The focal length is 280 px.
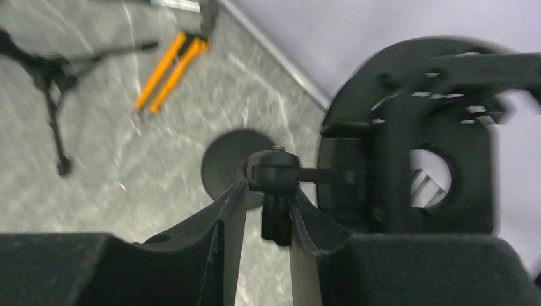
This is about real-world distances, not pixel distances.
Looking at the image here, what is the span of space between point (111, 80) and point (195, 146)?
0.14 meters

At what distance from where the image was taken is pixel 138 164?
352mm

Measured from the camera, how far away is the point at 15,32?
0.34m

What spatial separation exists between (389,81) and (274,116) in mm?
255

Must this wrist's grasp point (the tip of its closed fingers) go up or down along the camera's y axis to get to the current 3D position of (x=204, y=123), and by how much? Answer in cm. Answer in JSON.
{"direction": "up", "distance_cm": 5.6}

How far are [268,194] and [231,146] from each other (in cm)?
24.2

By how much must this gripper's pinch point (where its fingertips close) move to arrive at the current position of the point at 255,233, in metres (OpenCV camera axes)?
(-0.021, 0.091, 0.222)

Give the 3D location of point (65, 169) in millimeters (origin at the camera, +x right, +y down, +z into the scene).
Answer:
(-254, 22, 331)

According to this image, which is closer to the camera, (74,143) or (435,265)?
(435,265)

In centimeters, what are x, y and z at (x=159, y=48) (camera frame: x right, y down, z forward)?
(-15.4, -13.7, 36.5)

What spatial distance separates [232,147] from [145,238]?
6.28 inches

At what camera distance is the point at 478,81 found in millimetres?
124

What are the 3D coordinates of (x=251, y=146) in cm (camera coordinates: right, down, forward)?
(-3.2, -0.7, 36.9)

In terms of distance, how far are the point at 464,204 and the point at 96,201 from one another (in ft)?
1.25

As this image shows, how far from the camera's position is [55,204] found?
334 millimetres

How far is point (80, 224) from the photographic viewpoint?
0.34 meters

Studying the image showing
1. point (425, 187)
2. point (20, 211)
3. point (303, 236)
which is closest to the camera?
point (303, 236)

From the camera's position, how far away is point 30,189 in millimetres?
330

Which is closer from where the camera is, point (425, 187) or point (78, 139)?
point (78, 139)

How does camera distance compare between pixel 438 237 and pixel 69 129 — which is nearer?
pixel 438 237

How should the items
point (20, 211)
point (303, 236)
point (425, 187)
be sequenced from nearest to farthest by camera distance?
point (303, 236), point (20, 211), point (425, 187)

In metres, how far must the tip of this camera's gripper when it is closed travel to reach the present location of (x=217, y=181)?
0.22

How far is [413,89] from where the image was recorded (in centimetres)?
13.3

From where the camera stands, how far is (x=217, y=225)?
0.09 m

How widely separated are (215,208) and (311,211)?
3.5cm

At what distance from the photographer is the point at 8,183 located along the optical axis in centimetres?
32.6

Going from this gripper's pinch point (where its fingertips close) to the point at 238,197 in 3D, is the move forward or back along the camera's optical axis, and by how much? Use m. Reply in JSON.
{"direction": "back", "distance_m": 0.028}
